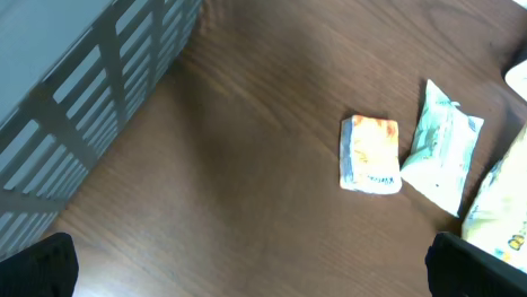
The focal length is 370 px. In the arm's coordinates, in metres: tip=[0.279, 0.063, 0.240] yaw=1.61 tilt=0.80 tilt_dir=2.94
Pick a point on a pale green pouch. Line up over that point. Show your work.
Pale green pouch: at (435, 168)
Going straight down, the gripper lands at: (180, 247)
Gap right in the image ≈ 0.242 m
Gap up in the image ≈ 0.075 m
Image right, in the arm's axes = (cos(yaw), sin(yaw)) = (cos(1.61), sin(1.61)) = (-0.039, 0.999)
Image up, in the arm's axes = (-sin(yaw), cos(yaw)) = (-0.999, -0.039)
Move = gap right × image right + gap up × image up = 0.242 × (-0.039, 0.999) + 0.075 × (-0.999, -0.039) = (-0.084, 0.239) m
New position = tip + move = (0.279, 0.063) + (-0.084, 0.239) = (0.195, 0.302) m
Distance to move = √((-0.084)² + 0.239²) = 0.253 m
Lined up before moving (within 0.02 m)? 0.253 ≥ 0.02, so no
